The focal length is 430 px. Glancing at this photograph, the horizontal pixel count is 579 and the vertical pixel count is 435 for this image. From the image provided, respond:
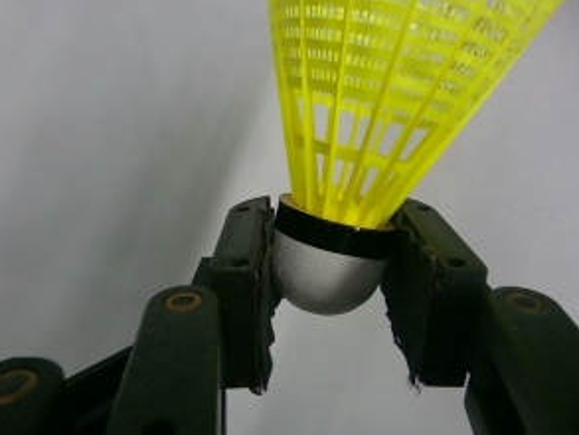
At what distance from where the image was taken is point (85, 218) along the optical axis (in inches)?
7.47

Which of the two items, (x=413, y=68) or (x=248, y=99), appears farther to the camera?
(x=248, y=99)

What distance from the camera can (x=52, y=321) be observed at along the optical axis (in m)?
0.186

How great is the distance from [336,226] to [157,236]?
0.444 feet

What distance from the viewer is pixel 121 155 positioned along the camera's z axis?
0.193m

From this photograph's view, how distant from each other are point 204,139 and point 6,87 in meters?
0.087

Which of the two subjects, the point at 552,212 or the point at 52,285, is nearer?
the point at 52,285

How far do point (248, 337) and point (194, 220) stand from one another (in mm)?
128

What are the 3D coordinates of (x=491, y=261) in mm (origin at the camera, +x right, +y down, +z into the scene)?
(106, 23, 225)

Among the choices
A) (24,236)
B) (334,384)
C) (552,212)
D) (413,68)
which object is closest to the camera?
(413,68)

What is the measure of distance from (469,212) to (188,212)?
14.2 cm

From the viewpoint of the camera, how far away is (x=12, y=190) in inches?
7.26

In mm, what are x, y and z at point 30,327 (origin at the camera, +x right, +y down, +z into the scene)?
(-112, 48, 185)

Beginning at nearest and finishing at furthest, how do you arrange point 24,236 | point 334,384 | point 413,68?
point 413,68
point 24,236
point 334,384

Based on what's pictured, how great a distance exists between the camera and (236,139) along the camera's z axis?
0.203m

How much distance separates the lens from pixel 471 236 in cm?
22.3

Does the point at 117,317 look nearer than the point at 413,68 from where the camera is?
No

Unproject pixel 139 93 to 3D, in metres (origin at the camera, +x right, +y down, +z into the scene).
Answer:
(-0.068, -0.056, 0.195)

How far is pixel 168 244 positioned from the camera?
196mm

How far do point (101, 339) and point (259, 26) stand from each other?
0.162 m

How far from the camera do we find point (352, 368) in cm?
21.0

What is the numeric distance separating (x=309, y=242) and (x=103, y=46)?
0.163 metres

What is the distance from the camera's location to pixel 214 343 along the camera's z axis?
0.202ft
